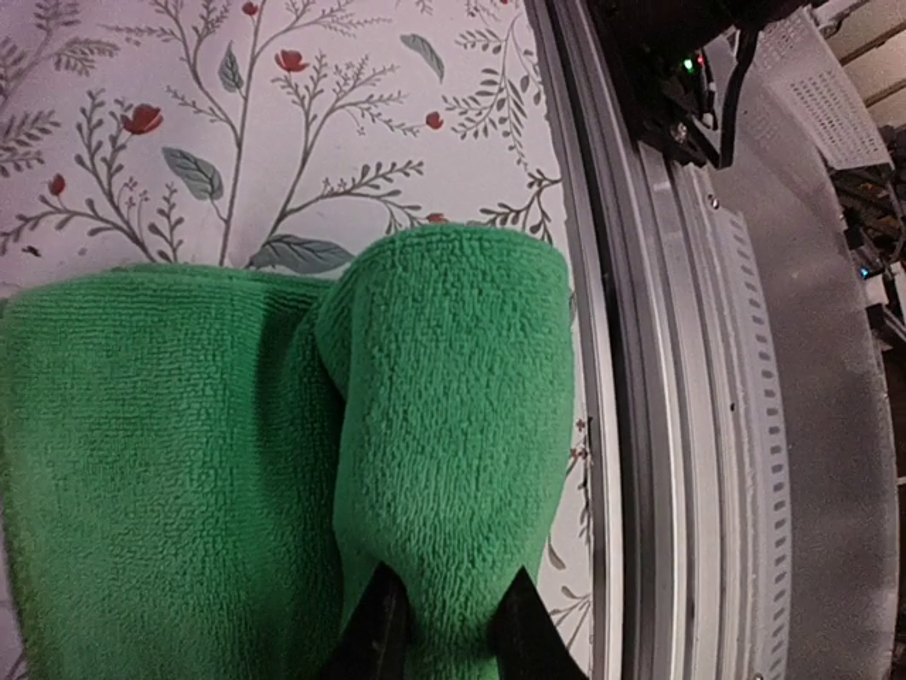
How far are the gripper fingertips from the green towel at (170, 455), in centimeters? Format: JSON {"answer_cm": 6.4}
